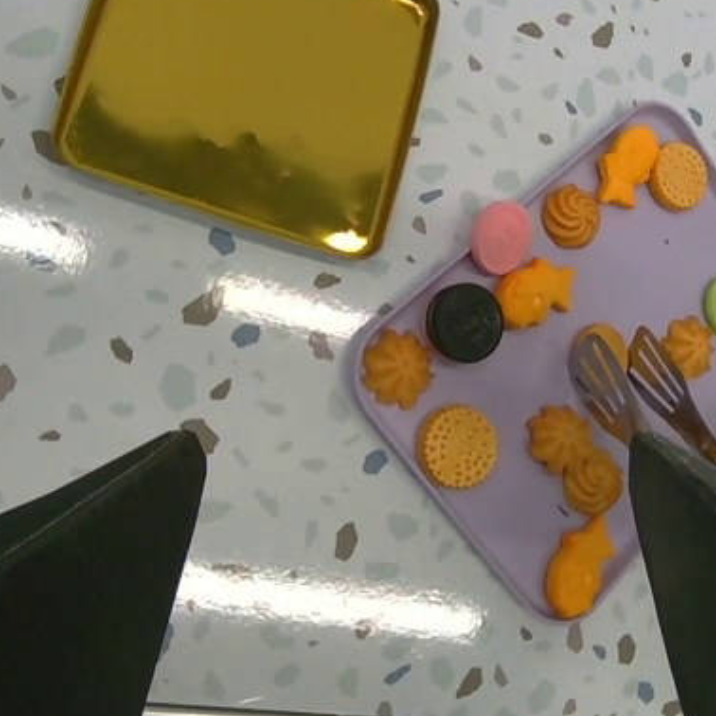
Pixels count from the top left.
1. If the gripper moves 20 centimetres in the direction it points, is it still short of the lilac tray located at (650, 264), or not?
yes
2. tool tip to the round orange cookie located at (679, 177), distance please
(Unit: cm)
approx. 41.2 centimetres
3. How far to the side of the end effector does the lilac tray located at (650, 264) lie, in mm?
right by 144 millimetres
